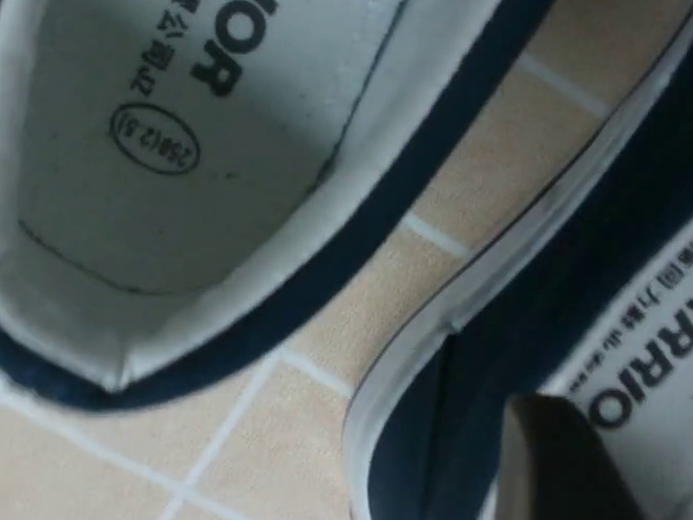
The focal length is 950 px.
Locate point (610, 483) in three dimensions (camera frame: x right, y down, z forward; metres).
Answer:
(0.025, 0.021, 0.094)

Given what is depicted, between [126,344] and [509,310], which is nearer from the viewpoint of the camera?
[126,344]

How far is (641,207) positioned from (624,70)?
28mm

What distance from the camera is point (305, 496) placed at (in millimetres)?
222

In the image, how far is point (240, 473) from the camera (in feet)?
0.718

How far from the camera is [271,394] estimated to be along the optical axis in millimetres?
214

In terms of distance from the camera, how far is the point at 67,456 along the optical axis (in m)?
0.212

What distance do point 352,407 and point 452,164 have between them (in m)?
0.059

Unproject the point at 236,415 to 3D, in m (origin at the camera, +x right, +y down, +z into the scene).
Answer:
(-0.025, 0.035, 0.214)

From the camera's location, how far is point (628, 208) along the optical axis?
202mm

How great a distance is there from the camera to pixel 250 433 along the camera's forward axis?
0.708 feet

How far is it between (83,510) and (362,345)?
0.246 feet

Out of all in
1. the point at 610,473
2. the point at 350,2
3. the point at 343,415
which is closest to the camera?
the point at 610,473

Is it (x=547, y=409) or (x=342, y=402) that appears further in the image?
(x=342, y=402)

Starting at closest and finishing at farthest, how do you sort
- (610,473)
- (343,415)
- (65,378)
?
(610,473) → (65,378) → (343,415)

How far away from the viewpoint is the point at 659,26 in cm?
20.1

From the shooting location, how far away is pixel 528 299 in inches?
8.13

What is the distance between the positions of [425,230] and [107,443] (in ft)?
0.281

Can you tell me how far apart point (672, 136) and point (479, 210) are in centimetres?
4.1

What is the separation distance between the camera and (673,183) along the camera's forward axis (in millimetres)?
200

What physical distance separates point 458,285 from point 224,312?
0.088m

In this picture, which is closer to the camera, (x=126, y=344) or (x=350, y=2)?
(x=126, y=344)

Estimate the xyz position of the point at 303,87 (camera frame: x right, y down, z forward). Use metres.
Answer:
(-0.008, -0.033, 0.182)
